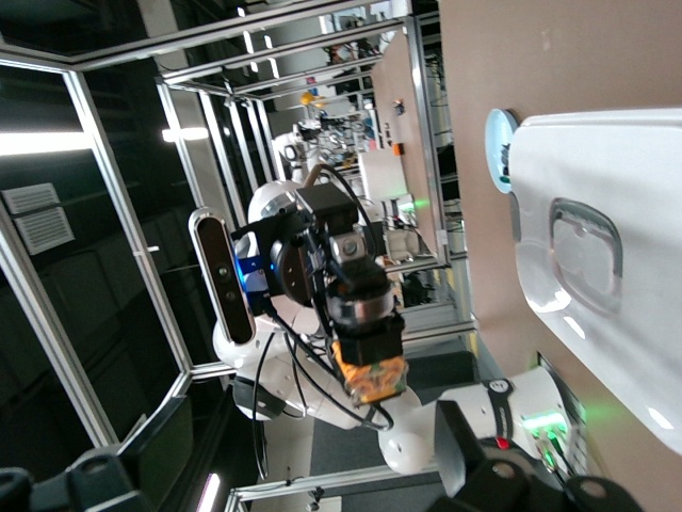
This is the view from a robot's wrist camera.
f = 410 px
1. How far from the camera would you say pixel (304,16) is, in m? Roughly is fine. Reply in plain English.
Measured from the camera, pixel (304,16) is 1.33 m away.
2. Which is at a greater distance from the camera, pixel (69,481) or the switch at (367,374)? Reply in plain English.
Ranking pixel (69,481) and the switch at (367,374) by depth, the farther comes out as the switch at (367,374).
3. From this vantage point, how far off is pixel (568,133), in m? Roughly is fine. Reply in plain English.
From where the picture was taken, pixel (568,133) is about 0.35 m away.
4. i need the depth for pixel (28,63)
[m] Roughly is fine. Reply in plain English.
From the lens, pixel (28,63) is about 1.17 m away.
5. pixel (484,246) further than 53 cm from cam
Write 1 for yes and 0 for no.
1
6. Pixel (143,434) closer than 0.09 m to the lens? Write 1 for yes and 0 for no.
0
